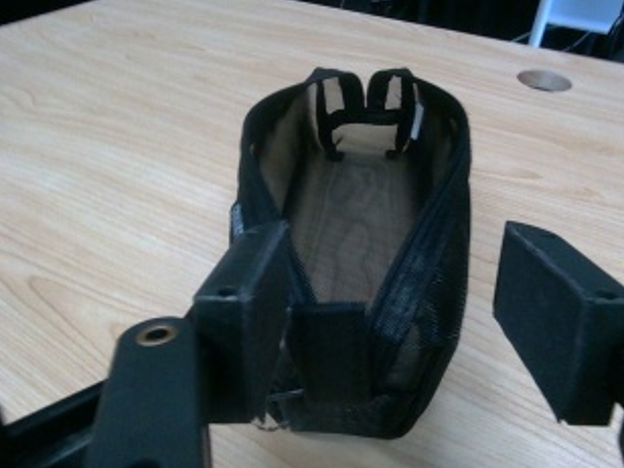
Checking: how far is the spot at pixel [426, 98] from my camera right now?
23.9 centimeters.
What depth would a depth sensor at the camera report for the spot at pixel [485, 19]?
189.7 centimeters.
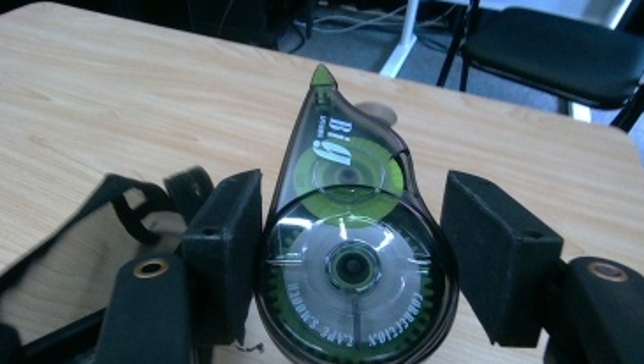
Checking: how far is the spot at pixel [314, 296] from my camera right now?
7.6 centimeters.
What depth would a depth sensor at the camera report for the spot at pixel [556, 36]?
94.7 centimeters.
